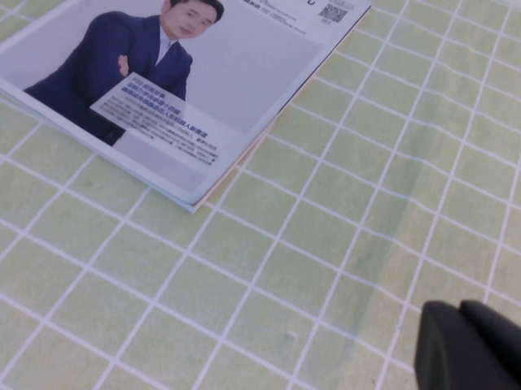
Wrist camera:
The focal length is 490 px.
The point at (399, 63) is 0.000 meters above the table.
